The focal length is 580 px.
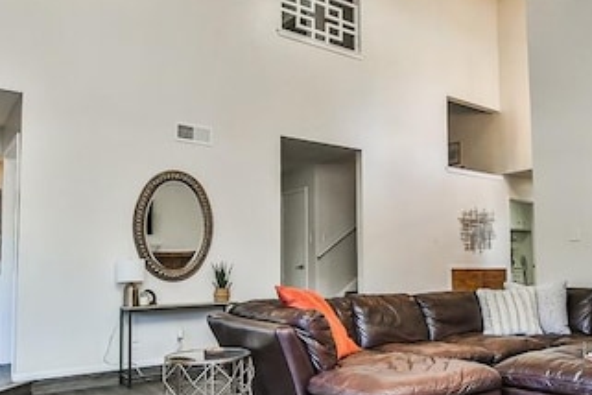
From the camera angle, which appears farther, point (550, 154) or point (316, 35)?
point (316, 35)

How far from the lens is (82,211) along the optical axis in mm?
5336

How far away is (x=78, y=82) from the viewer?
17.8ft

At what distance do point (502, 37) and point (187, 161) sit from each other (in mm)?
5611

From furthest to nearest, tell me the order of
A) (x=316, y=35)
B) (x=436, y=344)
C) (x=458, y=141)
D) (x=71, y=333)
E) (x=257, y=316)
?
(x=458, y=141) > (x=316, y=35) > (x=71, y=333) > (x=436, y=344) > (x=257, y=316)

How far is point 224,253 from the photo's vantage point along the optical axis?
6.07 m

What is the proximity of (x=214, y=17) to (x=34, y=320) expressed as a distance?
3.37 meters

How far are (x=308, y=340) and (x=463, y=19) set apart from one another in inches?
269

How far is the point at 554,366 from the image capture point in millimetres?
2941

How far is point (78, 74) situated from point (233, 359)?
339 cm

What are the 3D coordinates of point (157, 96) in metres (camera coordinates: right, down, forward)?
(-1.28, -0.94, 5.82)

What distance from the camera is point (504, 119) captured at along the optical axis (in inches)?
344

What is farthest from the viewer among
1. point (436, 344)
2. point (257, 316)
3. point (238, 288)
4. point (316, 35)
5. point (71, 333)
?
point (316, 35)

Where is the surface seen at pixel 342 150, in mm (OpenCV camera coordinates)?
(592, -572, 7229)

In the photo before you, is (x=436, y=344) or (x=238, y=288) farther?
(x=238, y=288)

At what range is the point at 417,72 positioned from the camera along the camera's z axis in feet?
25.9

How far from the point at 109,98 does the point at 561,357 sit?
172 inches

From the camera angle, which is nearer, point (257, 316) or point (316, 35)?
point (257, 316)

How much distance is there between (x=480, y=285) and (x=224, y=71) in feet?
15.6

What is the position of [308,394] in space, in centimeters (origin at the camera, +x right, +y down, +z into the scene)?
(7, 103, 300)

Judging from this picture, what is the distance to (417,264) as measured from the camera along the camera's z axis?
760 centimetres

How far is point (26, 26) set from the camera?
523 centimetres

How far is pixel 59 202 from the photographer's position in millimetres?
5246
